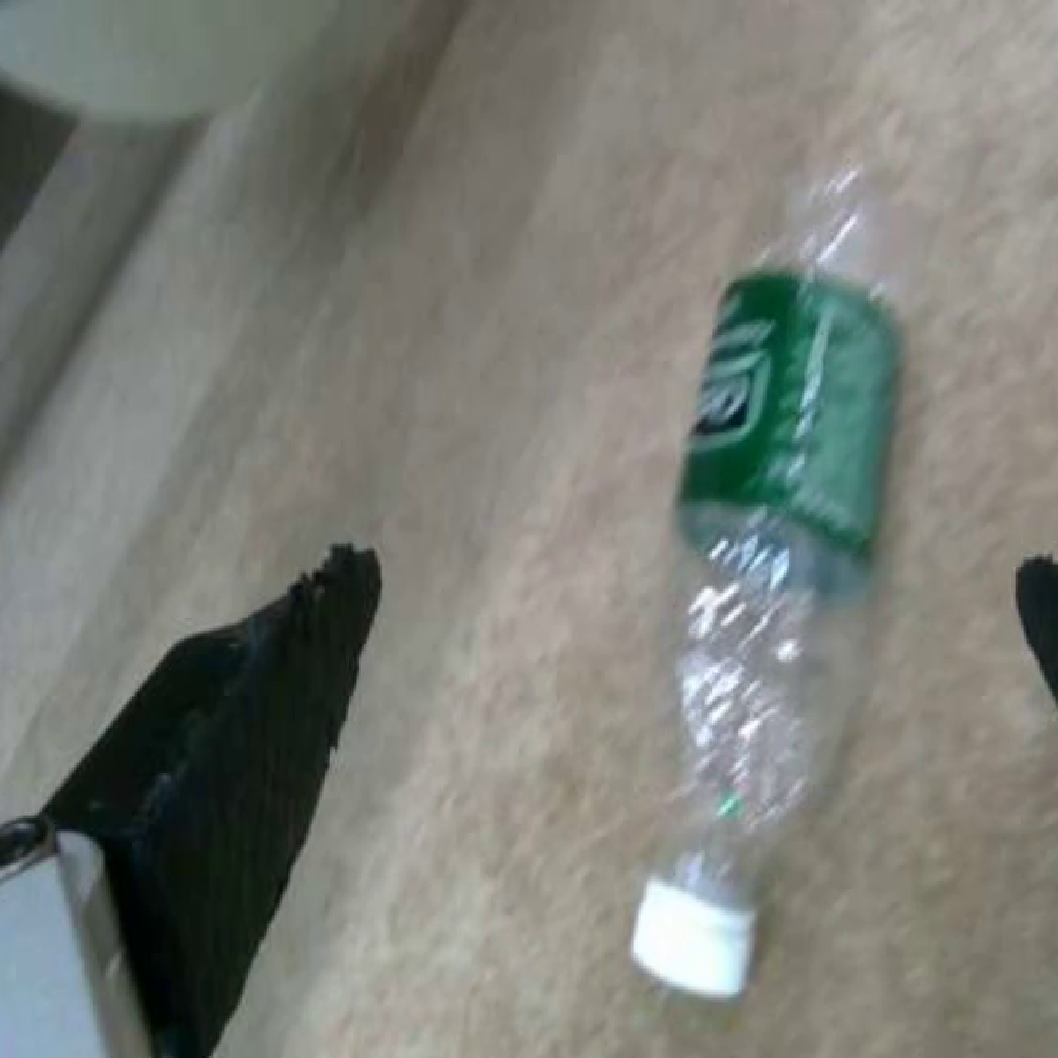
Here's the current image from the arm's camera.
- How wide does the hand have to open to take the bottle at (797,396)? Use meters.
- approximately 0.054 m
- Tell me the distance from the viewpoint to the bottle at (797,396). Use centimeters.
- approximately 21.1 cm
